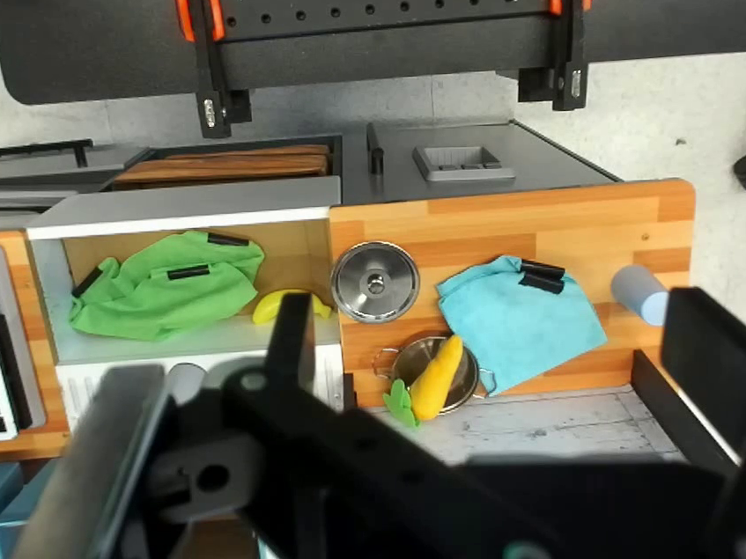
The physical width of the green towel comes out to 4.6 inches.
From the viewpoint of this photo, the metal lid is 29.0 inches away.
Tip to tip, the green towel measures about 10.0 inches.
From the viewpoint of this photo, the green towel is 31.8 inches away.
